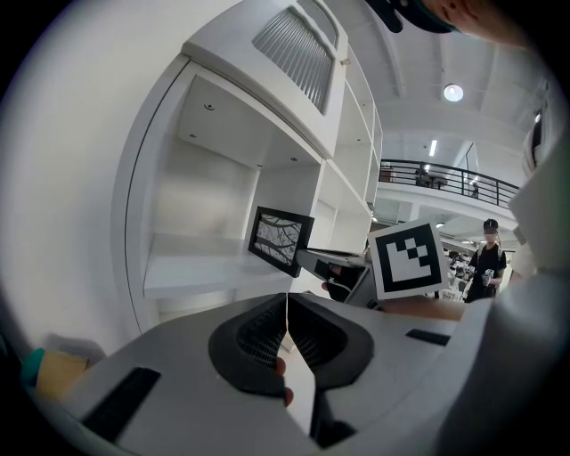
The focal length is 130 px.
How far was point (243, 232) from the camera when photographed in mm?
431

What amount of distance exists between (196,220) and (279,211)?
23.6 cm

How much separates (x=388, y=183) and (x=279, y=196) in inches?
182.09

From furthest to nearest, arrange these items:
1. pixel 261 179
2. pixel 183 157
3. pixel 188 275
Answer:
1. pixel 261 179
2. pixel 183 157
3. pixel 188 275

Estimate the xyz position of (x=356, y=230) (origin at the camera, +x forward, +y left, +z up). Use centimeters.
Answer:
(85.3, -47.4, -2.0)

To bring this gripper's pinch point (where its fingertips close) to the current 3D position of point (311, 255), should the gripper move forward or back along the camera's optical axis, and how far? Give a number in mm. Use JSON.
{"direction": "forward", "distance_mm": 80}

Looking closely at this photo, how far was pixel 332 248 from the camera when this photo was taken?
95.1cm

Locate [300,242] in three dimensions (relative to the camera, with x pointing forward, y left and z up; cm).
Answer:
(22.1, -2.3, -2.6)

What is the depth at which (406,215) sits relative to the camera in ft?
12.105

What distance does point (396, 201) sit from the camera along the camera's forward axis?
3529 millimetres

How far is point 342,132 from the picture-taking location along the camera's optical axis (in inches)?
20.98

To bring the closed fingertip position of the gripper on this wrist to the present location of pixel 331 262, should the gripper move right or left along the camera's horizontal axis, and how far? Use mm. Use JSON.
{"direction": "right", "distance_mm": 48}

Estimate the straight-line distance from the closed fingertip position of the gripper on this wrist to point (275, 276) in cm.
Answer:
13.4

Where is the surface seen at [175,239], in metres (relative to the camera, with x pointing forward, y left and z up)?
(0.258, 0.259, -0.027)

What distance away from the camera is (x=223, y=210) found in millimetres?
369

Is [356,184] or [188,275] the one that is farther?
[356,184]

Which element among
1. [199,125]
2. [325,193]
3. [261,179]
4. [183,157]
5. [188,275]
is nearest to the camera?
[188,275]

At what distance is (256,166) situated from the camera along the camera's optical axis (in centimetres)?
37.4

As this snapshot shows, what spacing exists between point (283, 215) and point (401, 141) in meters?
4.967

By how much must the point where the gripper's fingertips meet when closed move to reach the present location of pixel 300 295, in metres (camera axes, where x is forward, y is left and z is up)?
(-0.010, -0.003, -0.001)

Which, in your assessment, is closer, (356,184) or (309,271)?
(309,271)

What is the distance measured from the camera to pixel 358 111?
1.245ft

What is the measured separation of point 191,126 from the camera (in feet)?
0.595

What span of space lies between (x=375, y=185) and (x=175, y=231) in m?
1.020

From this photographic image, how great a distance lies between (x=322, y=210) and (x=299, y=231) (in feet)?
2.052

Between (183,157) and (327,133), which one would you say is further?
(183,157)

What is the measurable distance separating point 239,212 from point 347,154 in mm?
609
